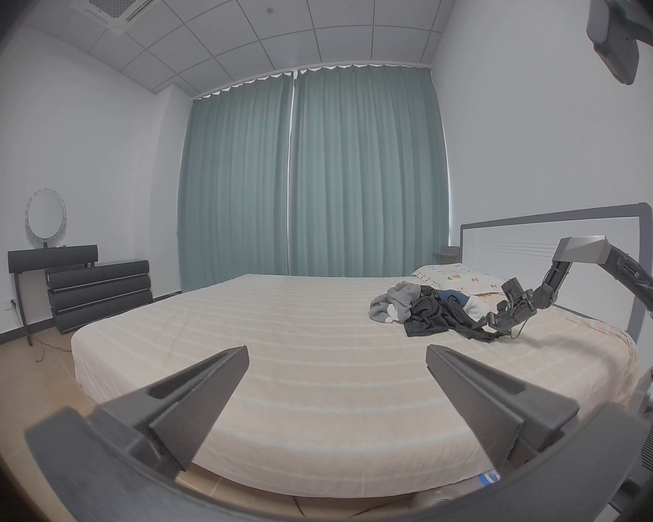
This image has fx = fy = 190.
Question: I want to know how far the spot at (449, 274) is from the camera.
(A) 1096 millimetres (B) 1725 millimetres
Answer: A

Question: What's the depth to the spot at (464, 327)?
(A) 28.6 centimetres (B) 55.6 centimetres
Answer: B

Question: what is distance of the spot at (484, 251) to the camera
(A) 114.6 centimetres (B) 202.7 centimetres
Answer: A

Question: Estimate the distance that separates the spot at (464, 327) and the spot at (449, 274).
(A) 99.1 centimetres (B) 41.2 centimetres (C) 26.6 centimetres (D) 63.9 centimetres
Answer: D

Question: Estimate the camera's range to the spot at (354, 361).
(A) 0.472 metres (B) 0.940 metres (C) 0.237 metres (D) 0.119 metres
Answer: A

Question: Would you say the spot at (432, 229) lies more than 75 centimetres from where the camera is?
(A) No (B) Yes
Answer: B

